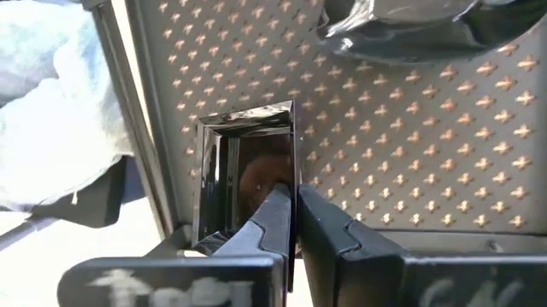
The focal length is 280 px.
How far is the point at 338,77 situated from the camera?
6.04 inches

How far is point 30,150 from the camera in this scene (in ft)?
1.25

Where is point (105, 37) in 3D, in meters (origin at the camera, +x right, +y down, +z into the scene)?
(-0.119, -0.082, 0.195)

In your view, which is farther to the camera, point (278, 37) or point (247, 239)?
point (278, 37)

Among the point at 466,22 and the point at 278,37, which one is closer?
the point at 466,22

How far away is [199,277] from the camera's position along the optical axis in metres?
0.03

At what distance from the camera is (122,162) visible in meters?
0.64

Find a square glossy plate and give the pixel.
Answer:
[244, 171]

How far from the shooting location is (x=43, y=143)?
14.51 inches

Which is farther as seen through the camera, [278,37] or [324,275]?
[278,37]

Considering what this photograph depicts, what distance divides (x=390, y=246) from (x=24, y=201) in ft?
2.22

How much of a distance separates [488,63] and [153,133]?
201mm

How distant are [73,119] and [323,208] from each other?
365mm

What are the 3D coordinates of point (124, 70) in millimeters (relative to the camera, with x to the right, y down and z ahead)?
(-106, -59, 198)

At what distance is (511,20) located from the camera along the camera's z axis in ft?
0.37

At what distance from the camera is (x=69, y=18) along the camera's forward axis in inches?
17.66

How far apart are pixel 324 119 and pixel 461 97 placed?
2.71 inches

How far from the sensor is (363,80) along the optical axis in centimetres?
15.0
